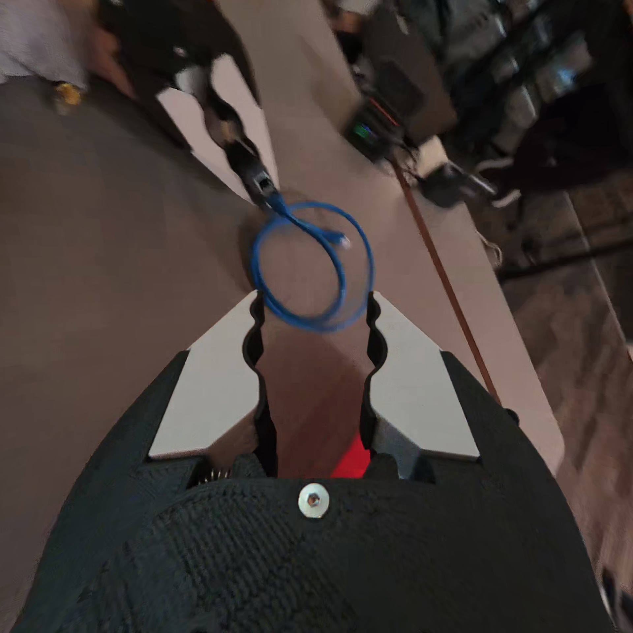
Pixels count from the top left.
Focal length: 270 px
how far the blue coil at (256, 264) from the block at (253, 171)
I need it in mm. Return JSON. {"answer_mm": 93}
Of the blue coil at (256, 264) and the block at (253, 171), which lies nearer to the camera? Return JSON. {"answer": "block"}
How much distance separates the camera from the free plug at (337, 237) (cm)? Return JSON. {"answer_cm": 34.1}
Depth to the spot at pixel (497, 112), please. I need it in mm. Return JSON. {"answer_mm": 1601}
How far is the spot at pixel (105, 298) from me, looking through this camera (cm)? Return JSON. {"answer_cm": 23.1}
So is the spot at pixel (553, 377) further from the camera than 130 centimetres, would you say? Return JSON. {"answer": true}
